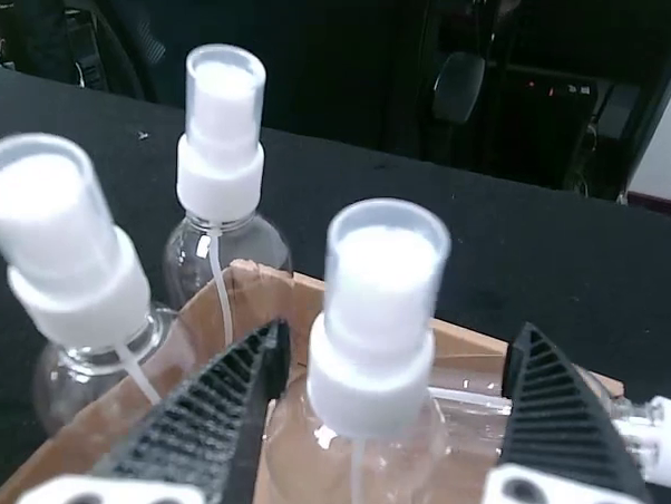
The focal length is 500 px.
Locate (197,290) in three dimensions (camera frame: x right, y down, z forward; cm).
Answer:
(-4.2, 1.2, 15.6)

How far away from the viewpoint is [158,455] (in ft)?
0.278

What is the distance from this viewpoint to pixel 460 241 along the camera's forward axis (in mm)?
280

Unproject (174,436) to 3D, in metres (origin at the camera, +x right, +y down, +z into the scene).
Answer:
(-0.028, 0.032, 0.089)

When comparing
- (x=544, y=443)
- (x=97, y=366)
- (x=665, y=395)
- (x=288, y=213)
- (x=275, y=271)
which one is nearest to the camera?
(x=544, y=443)

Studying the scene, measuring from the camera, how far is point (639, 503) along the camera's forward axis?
0.073m

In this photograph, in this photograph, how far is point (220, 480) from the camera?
81 mm

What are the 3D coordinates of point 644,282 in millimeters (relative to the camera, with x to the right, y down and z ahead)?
(160, 16, 263)

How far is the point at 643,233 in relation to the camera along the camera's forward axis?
11.41 inches

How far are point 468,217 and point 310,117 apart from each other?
0.386m

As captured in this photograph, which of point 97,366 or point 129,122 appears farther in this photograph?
point 129,122

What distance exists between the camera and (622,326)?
0.795 feet

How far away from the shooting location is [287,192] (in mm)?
304

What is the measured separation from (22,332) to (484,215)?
24.5 centimetres

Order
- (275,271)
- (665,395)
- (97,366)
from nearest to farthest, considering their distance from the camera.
1. (97,366)
2. (275,271)
3. (665,395)

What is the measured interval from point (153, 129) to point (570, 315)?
0.289 metres

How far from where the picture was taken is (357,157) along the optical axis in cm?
33.1

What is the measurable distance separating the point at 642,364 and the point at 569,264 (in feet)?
0.203

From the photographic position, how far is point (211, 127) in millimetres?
121

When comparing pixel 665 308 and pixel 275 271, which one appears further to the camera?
pixel 665 308

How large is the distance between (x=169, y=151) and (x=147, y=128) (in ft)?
0.116

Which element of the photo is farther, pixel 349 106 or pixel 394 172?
pixel 349 106

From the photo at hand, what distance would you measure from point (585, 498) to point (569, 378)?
3.2 centimetres
